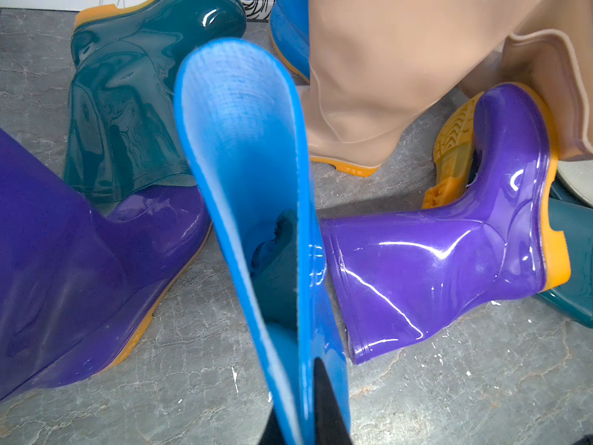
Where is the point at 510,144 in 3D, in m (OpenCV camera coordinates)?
(0.243, -0.082, 0.272)

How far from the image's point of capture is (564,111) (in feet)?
0.773

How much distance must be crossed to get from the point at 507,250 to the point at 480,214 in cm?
5.0

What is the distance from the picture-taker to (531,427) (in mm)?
298

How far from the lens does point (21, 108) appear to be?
0.362 meters

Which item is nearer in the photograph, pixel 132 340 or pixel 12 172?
pixel 12 172

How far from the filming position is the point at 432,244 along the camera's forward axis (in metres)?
0.283

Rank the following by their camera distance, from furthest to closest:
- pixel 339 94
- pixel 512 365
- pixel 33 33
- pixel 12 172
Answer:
pixel 33 33, pixel 512 365, pixel 339 94, pixel 12 172

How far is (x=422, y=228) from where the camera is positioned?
28.6cm

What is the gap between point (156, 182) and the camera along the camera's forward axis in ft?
0.963

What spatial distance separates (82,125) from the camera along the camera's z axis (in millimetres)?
307

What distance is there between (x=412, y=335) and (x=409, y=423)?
97 millimetres

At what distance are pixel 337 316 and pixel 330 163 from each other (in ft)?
0.670

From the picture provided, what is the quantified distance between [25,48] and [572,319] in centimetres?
90.1

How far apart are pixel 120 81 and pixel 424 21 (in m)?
0.350

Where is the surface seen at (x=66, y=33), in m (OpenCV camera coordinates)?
(-0.364, -0.280, 0.412)

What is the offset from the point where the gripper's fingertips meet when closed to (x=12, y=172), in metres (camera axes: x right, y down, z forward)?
(-0.139, -0.074, 0.029)

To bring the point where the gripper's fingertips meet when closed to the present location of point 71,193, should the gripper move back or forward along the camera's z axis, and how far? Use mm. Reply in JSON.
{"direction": "forward", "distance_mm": 75}

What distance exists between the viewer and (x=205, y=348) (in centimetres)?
29.2

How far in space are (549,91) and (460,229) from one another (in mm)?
158

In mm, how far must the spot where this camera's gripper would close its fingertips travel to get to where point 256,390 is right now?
233

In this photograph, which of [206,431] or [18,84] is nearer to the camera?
[206,431]

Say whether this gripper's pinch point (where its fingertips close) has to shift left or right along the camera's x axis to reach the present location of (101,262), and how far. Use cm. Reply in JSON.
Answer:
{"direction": "left", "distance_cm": 15.7}

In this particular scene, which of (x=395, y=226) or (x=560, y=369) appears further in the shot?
(x=560, y=369)

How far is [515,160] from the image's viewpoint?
27.1 cm

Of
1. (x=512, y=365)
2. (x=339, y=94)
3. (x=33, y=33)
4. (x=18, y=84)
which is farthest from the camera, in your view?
(x=33, y=33)

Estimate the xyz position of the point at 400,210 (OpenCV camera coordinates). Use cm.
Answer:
(16.2, -1.7, 37.8)
